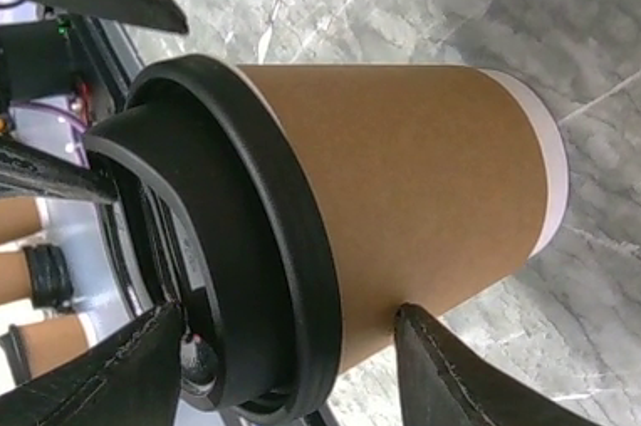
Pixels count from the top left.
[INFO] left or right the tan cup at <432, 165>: right
